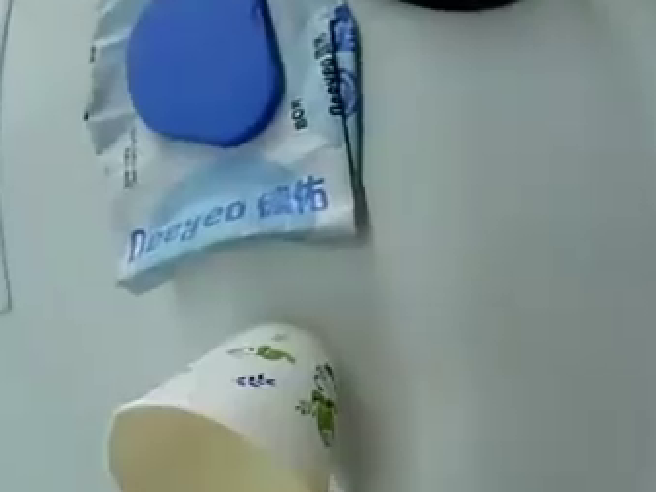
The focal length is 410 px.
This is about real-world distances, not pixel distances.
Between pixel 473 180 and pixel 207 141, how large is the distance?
0.364ft

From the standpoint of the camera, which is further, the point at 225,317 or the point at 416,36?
the point at 225,317

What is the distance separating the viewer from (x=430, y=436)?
0.168 metres

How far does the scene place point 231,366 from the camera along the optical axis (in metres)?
0.115

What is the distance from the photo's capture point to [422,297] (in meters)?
0.167

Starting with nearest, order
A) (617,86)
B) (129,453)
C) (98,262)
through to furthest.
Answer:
(129,453) → (617,86) → (98,262)

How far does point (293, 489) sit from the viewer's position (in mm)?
89

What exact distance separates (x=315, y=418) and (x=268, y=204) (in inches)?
3.37

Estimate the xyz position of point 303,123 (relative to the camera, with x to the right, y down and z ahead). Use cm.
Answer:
(-0.9, -5.1, 16.5)

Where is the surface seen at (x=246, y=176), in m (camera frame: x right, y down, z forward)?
(-0.033, -0.029, 0.169)

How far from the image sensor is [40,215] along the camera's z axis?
21.3 cm

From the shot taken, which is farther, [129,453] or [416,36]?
[416,36]

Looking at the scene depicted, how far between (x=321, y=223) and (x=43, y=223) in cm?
18.1

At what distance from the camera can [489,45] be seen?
0.156 meters

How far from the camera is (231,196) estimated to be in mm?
168

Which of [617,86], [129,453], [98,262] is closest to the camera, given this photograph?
[129,453]

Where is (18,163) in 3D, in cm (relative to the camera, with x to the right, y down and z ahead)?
(-20.3, -6.7, 21.7)

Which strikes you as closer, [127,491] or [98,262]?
[127,491]

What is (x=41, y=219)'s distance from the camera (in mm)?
213

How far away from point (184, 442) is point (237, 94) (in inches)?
5.41

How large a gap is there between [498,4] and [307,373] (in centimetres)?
17.6

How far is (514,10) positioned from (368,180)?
0.108 metres

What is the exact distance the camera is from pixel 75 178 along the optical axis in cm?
20.5
